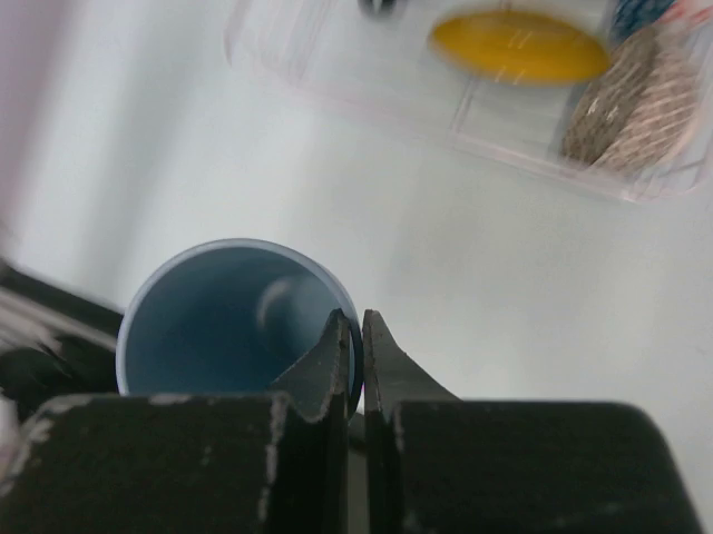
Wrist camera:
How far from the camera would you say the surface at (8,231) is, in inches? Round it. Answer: 23 inches
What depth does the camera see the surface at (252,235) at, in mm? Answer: 489 millimetres
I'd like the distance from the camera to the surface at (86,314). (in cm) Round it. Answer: 54 centimetres
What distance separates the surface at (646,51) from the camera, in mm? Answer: 317 millimetres
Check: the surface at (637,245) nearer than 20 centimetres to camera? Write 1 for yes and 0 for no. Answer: 0
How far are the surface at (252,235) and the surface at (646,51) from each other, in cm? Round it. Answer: 39 centimetres
